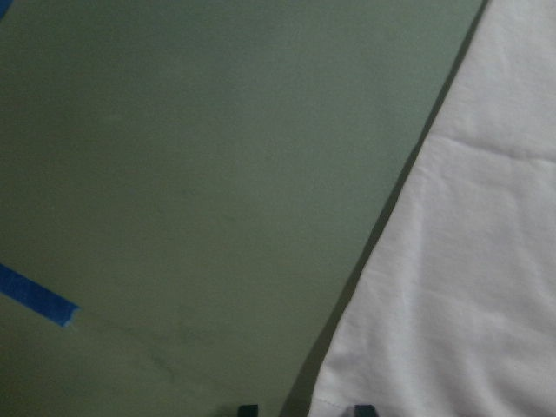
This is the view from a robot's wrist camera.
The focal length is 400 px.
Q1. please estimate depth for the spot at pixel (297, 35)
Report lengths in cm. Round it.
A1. approx. 17 centimeters

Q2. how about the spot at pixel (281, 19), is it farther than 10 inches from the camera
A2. no

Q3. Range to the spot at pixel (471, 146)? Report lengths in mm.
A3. approx. 173 millimeters

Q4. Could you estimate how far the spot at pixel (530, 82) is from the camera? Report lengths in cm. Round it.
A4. approx. 17 centimeters

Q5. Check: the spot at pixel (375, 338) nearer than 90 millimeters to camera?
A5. no

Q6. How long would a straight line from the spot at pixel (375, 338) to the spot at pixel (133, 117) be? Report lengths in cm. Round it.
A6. approx. 14 centimeters

